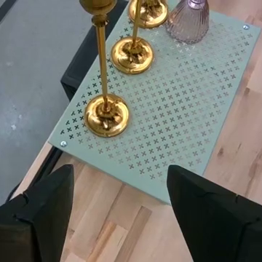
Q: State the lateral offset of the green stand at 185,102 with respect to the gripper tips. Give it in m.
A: Right 0.115 metres.
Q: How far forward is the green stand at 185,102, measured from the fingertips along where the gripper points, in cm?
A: 24.9 centimetres.
